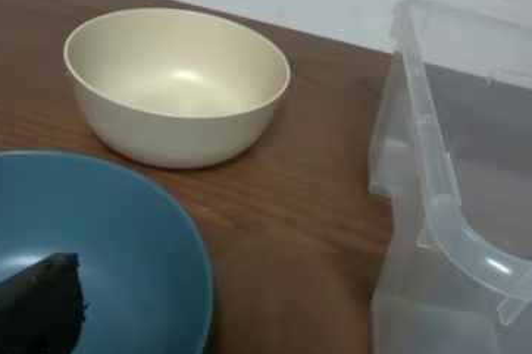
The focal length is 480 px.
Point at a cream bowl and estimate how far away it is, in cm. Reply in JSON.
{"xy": [181, 77], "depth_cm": 43.9}
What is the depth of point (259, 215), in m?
0.33
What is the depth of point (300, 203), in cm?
35.2
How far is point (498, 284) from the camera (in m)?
0.16
